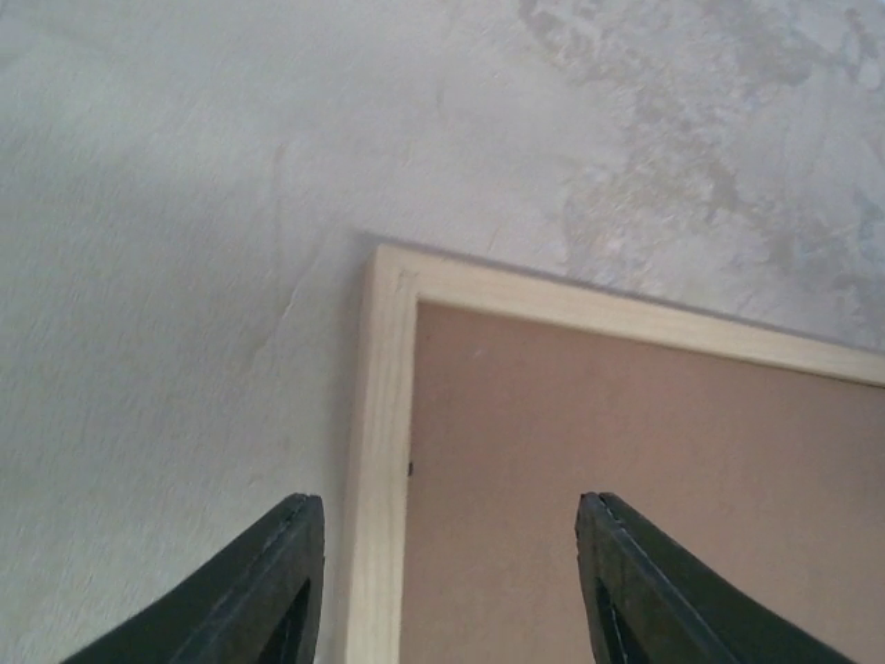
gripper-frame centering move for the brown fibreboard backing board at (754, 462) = right 0.14 meters, down 0.08 meters
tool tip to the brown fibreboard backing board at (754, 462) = 0.20 meters
